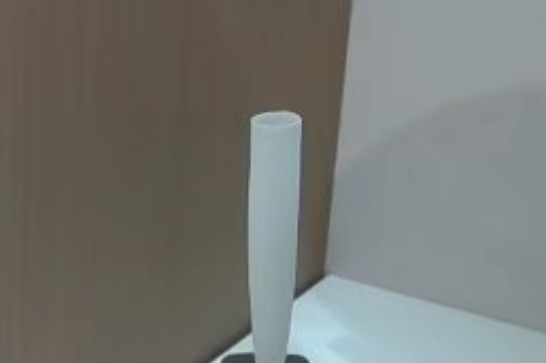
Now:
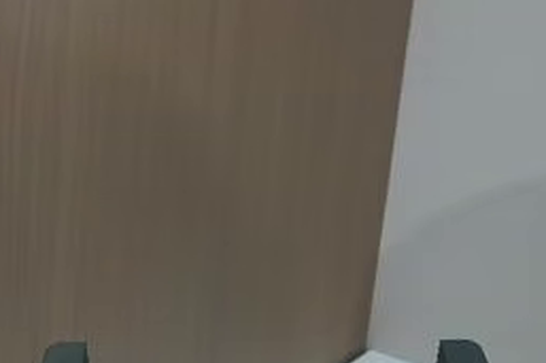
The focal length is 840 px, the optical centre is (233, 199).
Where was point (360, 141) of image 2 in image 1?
[313, 61]
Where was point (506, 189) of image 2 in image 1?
[463, 106]
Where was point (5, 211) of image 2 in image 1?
out of view
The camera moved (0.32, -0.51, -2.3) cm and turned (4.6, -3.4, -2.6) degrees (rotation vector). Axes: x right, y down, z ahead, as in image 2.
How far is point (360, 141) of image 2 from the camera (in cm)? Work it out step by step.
Match in image 1: (313, 61)
Lens distortion: small
Without the rotation = (313, 61) rotated by (-4.6, 3.4, 2.6) degrees = (367, 134)
Disparity in x = 367 - 360 = 7 px, too small to triangulate
Estimated depth: about 74.5 cm
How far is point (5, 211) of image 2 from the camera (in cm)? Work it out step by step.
Match in image 1: out of view, so can't triangulate
Estimated depth: about 41.9 cm
